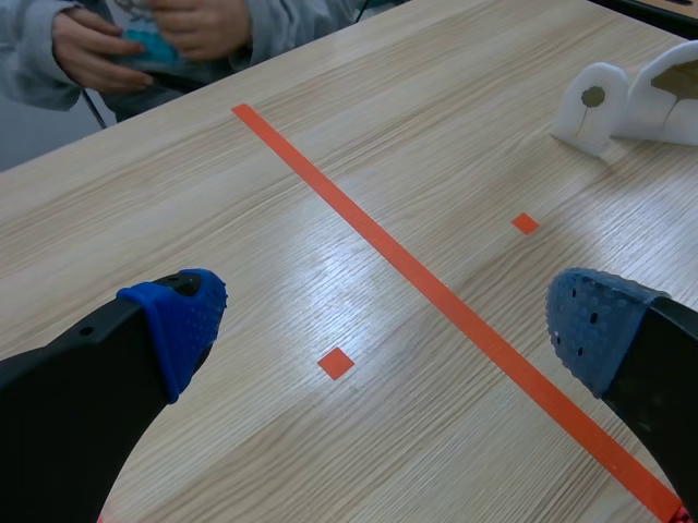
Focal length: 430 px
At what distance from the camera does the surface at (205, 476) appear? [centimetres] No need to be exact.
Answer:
~28 centimetres.
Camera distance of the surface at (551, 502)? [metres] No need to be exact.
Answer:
~0.26 metres.
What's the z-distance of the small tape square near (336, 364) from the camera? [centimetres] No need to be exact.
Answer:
~32 centimetres.
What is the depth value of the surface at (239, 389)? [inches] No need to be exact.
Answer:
~12 inches.
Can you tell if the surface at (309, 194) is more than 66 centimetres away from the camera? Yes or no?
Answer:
No.
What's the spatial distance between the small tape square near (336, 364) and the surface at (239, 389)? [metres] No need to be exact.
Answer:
~0.07 metres.
